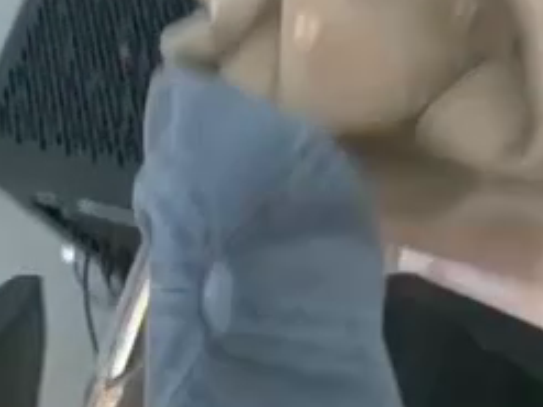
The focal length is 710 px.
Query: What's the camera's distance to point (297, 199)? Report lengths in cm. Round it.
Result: Around 19 centimetres
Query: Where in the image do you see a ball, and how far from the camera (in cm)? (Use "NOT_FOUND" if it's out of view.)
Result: NOT_FOUND
